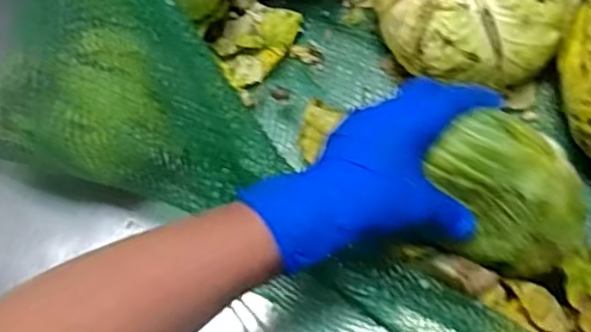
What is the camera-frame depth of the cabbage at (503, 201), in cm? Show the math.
Edges: (504, 111), (504, 272)
Physical size across the view: about 10.9 cm
Size in the image = 272 - 111 = 161 px
Focal length: about 670 px
Depth = focal length * physical size / size in the image = 670 * 10.9 / 161 = 45.4 cm
